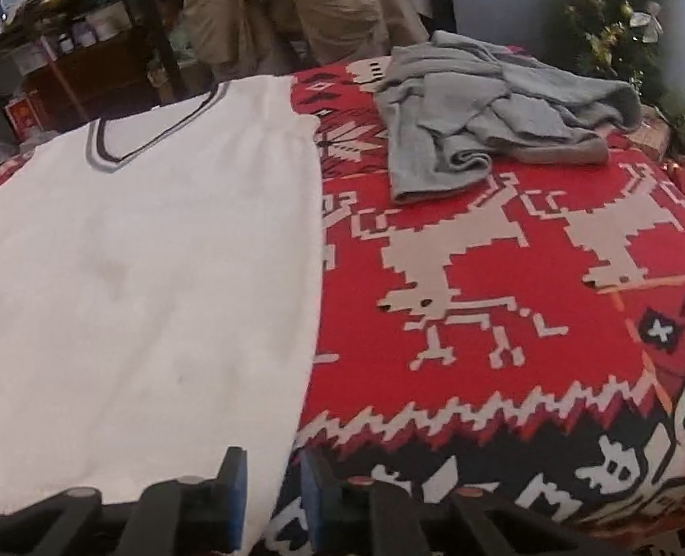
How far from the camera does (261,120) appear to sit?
458mm

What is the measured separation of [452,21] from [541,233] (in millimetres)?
1412

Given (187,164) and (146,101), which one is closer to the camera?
(187,164)

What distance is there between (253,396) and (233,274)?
0.305 feet

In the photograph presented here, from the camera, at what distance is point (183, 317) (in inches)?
10.37

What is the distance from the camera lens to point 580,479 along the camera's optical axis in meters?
0.164

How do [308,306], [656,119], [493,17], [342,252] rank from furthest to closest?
[493,17], [656,119], [342,252], [308,306]

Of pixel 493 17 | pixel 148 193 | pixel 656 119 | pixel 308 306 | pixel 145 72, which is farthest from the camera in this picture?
pixel 145 72

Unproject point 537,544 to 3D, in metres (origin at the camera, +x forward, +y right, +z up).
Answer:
(0.069, 0.034, -0.042)

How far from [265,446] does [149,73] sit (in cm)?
182.1

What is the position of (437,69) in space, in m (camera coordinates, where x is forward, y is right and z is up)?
(0.408, 0.088, 0.185)

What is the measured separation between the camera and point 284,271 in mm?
279

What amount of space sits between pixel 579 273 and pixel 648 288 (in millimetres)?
41

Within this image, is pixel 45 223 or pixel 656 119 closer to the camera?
pixel 45 223

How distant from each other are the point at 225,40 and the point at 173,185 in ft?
2.868

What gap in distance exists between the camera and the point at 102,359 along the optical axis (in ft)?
0.818

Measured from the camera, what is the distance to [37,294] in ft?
1.022

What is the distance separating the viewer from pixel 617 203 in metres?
0.288

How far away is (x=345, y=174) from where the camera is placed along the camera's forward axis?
0.363 m

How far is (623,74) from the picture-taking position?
3.899ft

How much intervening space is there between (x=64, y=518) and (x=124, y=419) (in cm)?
16.3

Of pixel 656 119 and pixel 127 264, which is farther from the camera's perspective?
pixel 656 119

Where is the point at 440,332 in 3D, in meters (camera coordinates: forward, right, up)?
(0.234, 0.047, -0.025)
